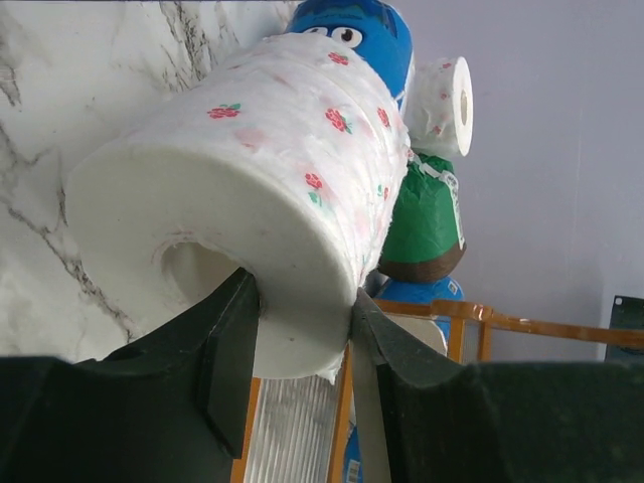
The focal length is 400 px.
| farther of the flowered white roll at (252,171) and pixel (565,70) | pixel (565,70) |
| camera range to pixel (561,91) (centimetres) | 48 |
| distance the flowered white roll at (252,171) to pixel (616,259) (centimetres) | 62 |
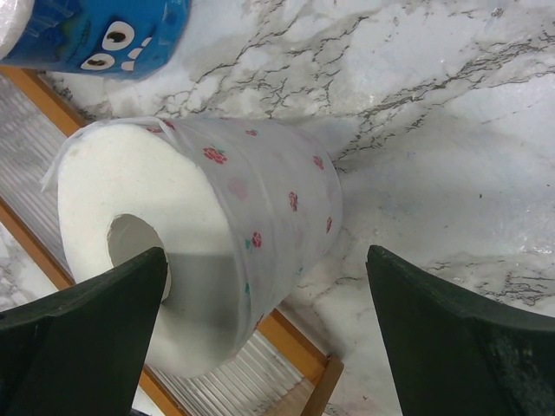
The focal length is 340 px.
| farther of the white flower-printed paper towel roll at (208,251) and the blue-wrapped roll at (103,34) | blue-wrapped roll |
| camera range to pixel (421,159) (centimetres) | 19 |
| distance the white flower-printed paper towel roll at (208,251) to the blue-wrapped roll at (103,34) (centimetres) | 16 |
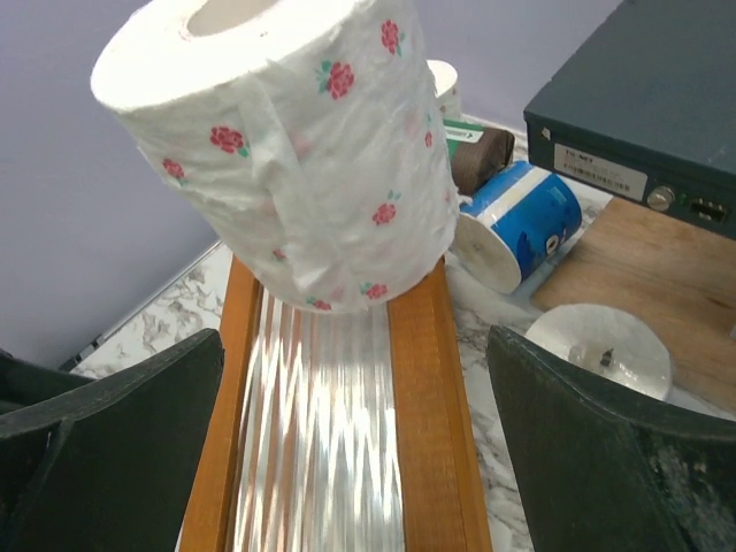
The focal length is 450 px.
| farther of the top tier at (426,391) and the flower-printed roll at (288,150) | top tier |
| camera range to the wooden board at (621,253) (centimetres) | 50 |
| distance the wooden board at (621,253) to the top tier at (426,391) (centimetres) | 42 |
